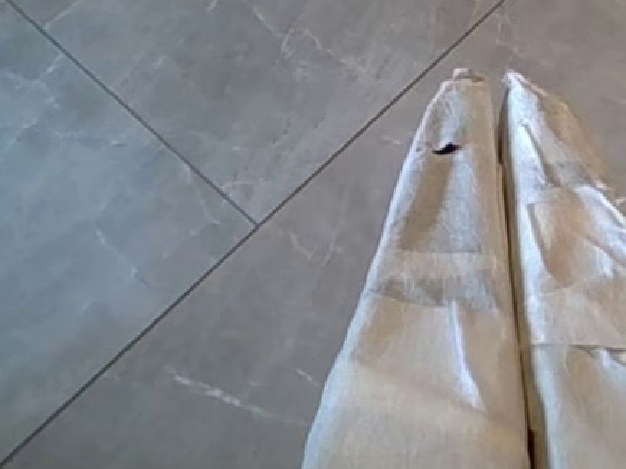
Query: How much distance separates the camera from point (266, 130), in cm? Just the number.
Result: 84.8
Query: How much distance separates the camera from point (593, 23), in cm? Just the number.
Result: 86.3
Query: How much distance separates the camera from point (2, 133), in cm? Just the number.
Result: 87.2
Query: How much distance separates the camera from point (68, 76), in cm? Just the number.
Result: 89.3
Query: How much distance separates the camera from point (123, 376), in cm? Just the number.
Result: 76.5
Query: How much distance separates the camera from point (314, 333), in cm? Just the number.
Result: 76.4
